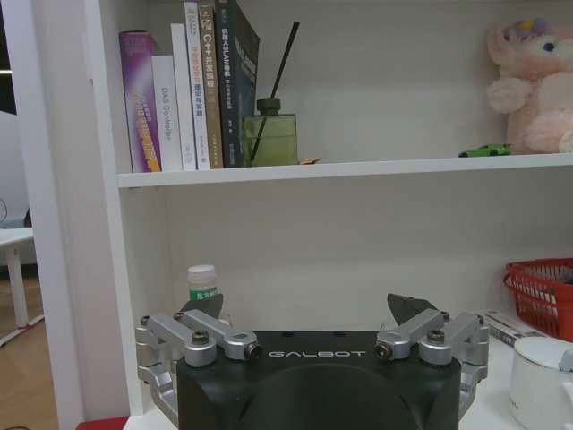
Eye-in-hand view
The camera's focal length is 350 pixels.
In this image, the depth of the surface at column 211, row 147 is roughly fifty-three centimetres.
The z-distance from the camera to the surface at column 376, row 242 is seventy-seven centimetres.
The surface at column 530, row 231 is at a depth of eighty centimetres.
